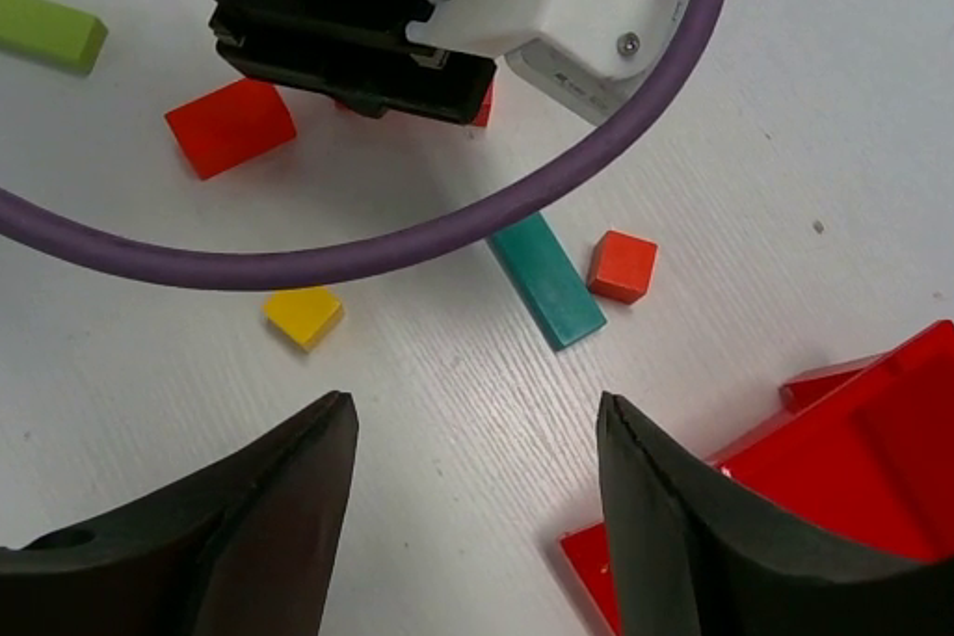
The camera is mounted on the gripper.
Is the x-value of the yellow cube seen at (302,313) larger than that of the teal bar seen at (547,283) in the image?
No.

If the red block seen at (231,129) were spun around to face directly toward the teal bar seen at (547,283), which side of the picture would it be facing, right or left?
Right.

Nudging the yellow cube seen at (302,313) so it sits nearer the image's vertical centre line means moving it which way, right or left?
Right.

Taking horizontal pixel position as a number rising toward the right, does the red block seen at (231,129) score higher than the red cube seen at (620,266)?
No.

When handing tools across in bottom-to-top image order, which of the yellow cube seen at (302,313) or the red block seen at (231,129) passes over last?
The red block.

Which direction should a lid resting on the lime bar seen at (39,28) be shifted in the image to cover the red cube seen at (620,266) instead, right or left?
Right.

